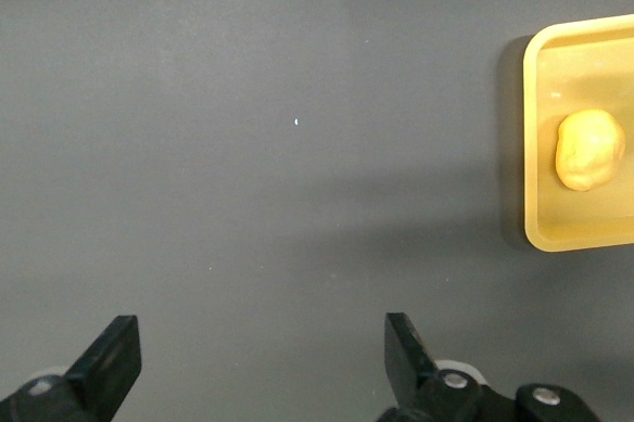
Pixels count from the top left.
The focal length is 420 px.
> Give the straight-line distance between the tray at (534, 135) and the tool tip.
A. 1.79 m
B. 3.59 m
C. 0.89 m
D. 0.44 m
D. 0.44 m
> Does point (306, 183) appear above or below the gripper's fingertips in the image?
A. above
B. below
A. above
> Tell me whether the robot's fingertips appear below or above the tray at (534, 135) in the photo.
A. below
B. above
A. below
